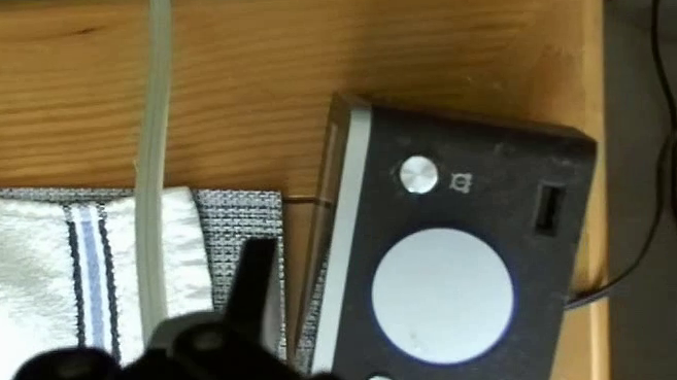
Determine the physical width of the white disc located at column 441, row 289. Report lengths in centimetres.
4.0 cm
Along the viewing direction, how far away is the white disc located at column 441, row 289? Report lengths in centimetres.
21.4 cm
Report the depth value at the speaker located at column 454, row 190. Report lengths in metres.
0.211 m
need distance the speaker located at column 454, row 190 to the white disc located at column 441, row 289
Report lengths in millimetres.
29 mm
